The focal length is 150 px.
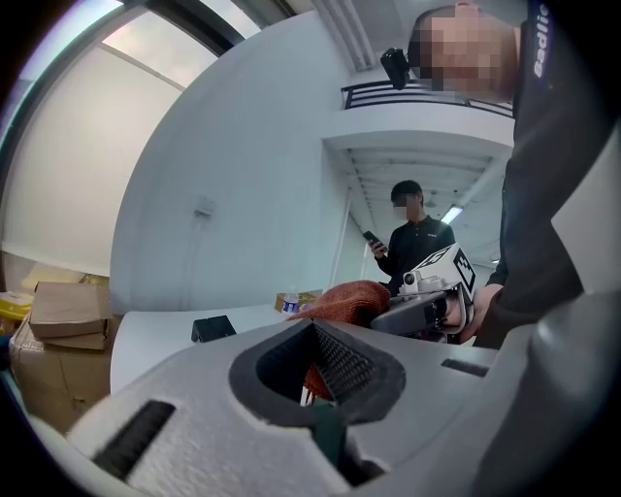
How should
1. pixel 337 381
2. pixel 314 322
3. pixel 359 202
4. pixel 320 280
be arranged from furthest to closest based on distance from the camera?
1. pixel 359 202
2. pixel 320 280
3. pixel 314 322
4. pixel 337 381

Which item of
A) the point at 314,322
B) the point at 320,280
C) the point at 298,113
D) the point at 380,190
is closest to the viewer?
the point at 314,322

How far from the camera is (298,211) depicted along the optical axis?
129.2 centimetres

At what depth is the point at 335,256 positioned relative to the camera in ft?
7.33

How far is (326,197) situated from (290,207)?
0.73 metres

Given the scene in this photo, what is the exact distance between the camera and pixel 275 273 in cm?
113.1

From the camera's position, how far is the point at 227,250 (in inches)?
29.90

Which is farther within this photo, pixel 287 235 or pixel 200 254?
pixel 287 235

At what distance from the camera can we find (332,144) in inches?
58.59

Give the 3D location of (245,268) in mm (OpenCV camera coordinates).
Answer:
(-414, 134, 884)

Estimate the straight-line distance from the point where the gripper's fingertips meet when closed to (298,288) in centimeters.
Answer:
140.4

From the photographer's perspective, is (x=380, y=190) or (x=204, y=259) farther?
(x=380, y=190)

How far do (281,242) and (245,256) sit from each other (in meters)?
0.34

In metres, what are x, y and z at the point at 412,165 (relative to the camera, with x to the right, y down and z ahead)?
(1.435, -1.156, 1.658)

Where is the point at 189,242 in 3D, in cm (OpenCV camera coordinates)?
(-56.7, -2.5, 57.2)

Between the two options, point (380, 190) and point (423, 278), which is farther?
point (380, 190)

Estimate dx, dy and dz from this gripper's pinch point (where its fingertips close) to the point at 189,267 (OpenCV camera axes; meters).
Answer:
(-0.588, 0.042, 0.472)

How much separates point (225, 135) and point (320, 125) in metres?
1.26

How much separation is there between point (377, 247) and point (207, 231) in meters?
0.94

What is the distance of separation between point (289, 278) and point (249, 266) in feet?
1.55

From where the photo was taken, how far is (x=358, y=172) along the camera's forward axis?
89.53 inches

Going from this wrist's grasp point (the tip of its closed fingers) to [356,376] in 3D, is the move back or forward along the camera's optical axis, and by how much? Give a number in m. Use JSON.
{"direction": "back", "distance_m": 0.050}

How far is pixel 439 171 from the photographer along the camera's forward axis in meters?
1.52

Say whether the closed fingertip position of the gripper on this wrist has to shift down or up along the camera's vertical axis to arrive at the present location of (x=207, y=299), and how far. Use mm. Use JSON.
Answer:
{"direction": "down", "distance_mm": 227}

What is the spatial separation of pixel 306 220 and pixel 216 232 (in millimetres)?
880

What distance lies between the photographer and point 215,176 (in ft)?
2.06

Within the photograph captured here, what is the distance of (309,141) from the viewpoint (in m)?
1.27
